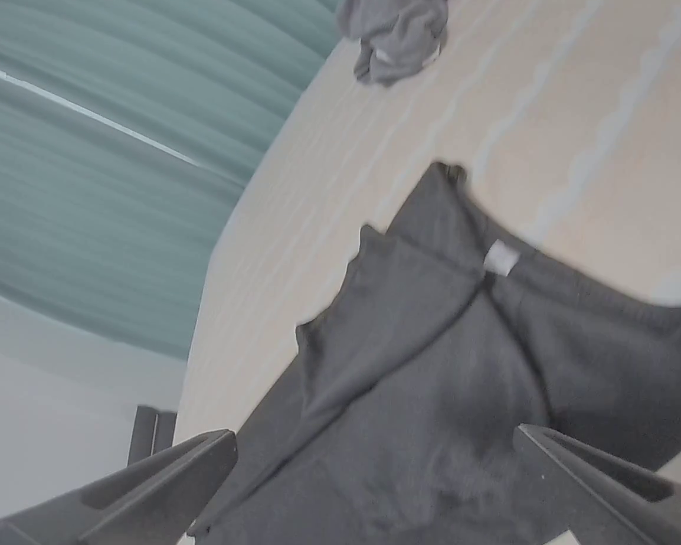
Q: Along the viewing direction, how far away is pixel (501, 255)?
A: around 15.3 cm
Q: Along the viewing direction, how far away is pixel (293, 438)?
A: around 24.3 cm
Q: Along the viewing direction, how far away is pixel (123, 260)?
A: around 177.9 cm
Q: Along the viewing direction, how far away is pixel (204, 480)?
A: around 7.0 cm
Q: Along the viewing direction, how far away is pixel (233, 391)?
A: around 46.2 cm
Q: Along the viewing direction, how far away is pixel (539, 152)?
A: around 15.6 cm
